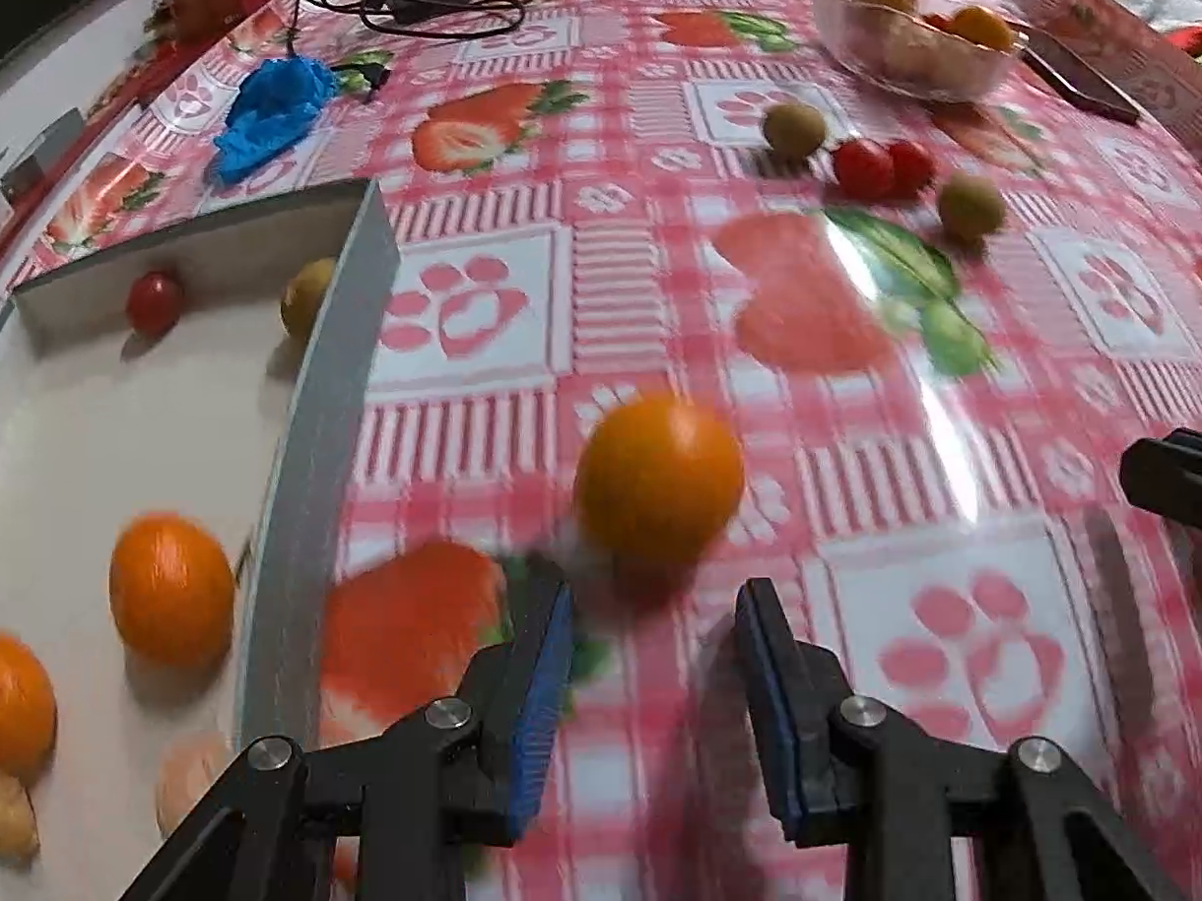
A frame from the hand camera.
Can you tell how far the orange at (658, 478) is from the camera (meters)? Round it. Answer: 0.11 m.
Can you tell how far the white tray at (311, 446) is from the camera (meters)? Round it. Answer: 0.12 m.
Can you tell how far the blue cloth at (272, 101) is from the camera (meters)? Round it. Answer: 0.26 m.
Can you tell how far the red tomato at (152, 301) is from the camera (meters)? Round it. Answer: 0.16 m.
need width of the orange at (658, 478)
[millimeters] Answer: 32 mm.
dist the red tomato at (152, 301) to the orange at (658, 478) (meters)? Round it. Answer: 0.20 m.
